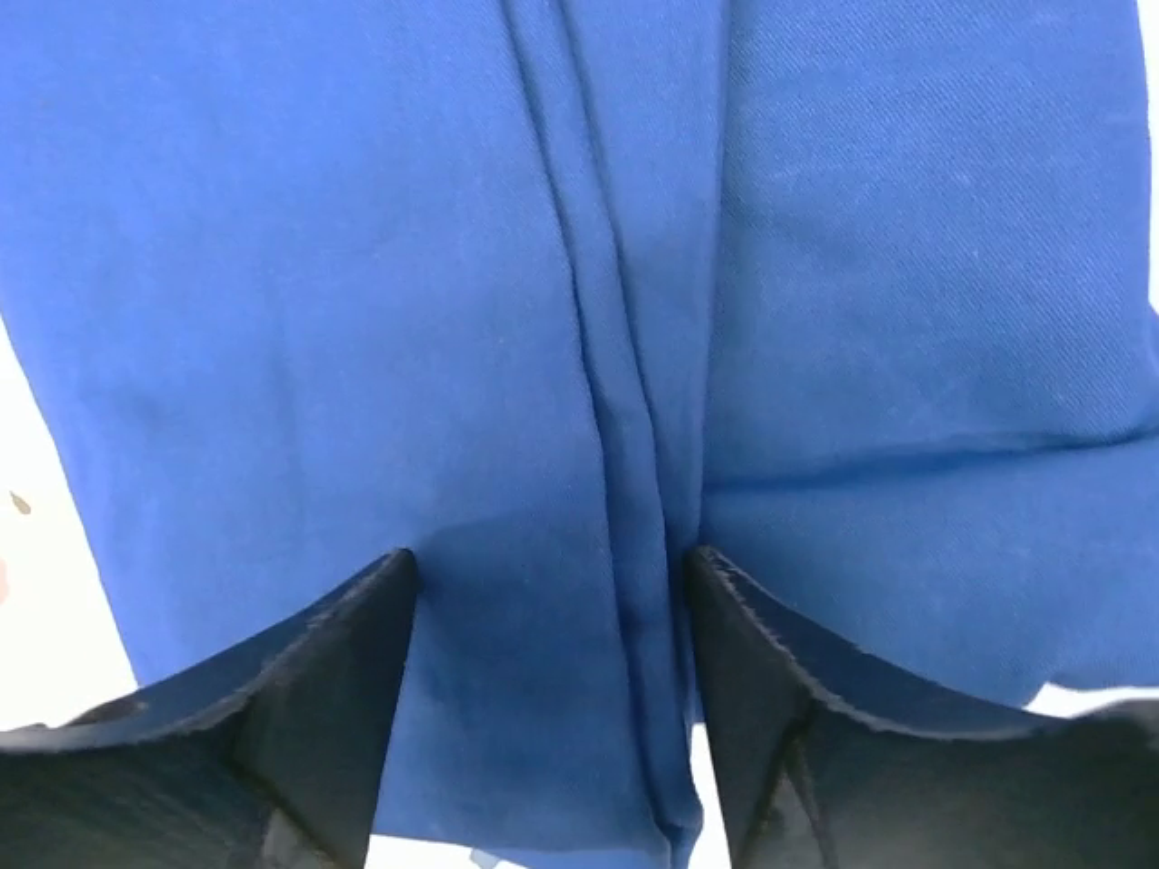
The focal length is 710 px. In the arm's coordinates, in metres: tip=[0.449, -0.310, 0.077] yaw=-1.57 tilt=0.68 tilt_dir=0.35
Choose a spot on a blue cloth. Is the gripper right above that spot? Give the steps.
Blue cloth: pixel (536, 294)
Where the gripper would land: (552, 556)
Offset right in the picture ≈ -0.004 m
Offset up in the picture ≈ 0.054 m
Picture right, in the arm's axes = (cos(yaw), sin(yaw)) = (cos(-1.57), sin(-1.57)) = (0.001, -1.000)
Picture up, in the arm's axes = (-sin(yaw), cos(yaw)) = (1.000, 0.001)
Move = offset right · picture right + offset up · picture up = -0.004 · (0.001, -1.000) + 0.054 · (1.000, 0.001) = (0.054, 0.004) m
Target = tip + move = (0.449, -0.310) + (0.054, 0.004) = (0.503, -0.306) m
Distance to move = √(0.054² + 0.004²) = 0.054 m
Lined up (within 0.02 m)? 0.054 ≥ 0.02, so no
